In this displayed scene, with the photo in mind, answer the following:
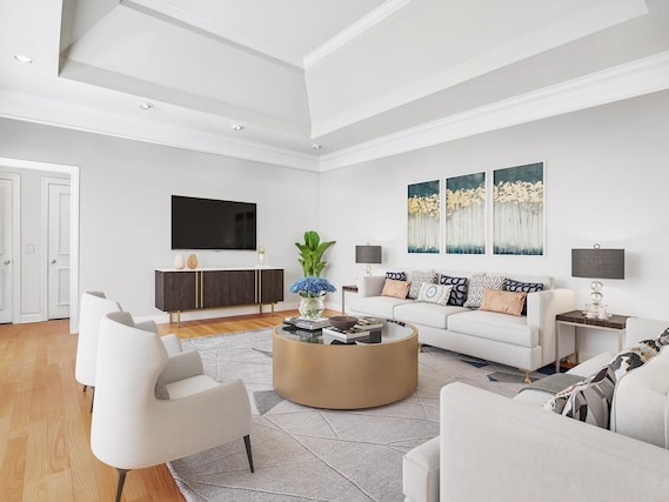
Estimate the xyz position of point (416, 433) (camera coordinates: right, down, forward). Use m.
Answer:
(0.51, 1.13, 2.45)

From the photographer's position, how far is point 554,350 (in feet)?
12.1

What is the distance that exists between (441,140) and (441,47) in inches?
62.4

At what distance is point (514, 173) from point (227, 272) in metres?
4.11

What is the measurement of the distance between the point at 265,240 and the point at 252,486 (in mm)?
5104

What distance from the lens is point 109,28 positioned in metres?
3.71

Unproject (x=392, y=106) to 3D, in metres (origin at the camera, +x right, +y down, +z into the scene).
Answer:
(0.69, -1.75, 4.76)

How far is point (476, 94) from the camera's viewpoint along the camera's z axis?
4.34 metres

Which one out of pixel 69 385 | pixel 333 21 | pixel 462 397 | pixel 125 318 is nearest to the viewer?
pixel 462 397

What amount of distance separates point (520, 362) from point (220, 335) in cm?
342

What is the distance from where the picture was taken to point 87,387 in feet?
10.4

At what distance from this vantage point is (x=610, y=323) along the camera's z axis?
3.40 meters

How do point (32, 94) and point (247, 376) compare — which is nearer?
point (247, 376)

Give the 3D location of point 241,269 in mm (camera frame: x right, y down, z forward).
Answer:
(-1449, 292, 6050)

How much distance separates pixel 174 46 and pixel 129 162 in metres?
1.94

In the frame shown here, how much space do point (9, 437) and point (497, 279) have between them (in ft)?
14.5

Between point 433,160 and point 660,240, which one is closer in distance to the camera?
point 660,240

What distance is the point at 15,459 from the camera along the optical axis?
2.08 metres

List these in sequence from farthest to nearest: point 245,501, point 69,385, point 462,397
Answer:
point 69,385, point 245,501, point 462,397

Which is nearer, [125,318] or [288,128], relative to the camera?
[125,318]

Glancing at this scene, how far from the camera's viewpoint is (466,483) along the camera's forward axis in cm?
123

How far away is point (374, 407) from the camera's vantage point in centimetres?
280

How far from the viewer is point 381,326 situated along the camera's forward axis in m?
3.33
